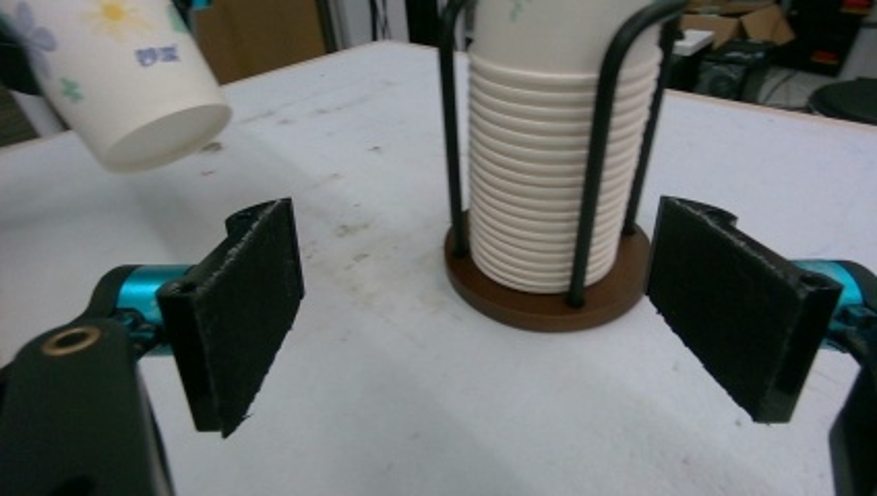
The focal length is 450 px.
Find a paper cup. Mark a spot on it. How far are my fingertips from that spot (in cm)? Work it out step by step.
Where the fingertips would meet: pixel (473, 273), depth ≈ 11.2 cm
Paper cup: pixel (127, 79), depth ≈ 15.5 cm
Forward = object depth - fingertip depth = 15.5 - 11.2 = 4.3 cm
Right of the fingertips ≈ -11.7 cm
Down from the fingertips ≈ -6.5 cm
Straight-line distance = sqrt(forward^2 + right^2 + down^2) = sqrt(4.3^2 + (-11.7)^2 + (-6.5)^2) = 14.1 cm
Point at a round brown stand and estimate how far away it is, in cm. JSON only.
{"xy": [524, 311], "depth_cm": 20.0}
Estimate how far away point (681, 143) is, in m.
0.337
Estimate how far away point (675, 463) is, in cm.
15.2
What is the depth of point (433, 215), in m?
0.285
